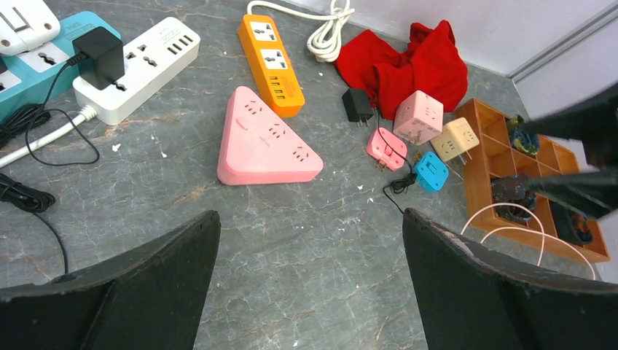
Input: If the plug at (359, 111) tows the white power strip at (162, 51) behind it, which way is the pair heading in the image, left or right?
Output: right
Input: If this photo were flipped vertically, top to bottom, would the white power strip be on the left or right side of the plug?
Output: left
